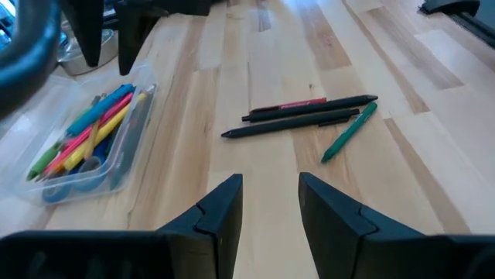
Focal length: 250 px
[INFO] the loose pens at 310,116 forward offset from the jaw tips along the gripper's pointing direction: 159mm
[INFO] the loose pens at 310,116 L-R distance from jaws: Right: 53mm
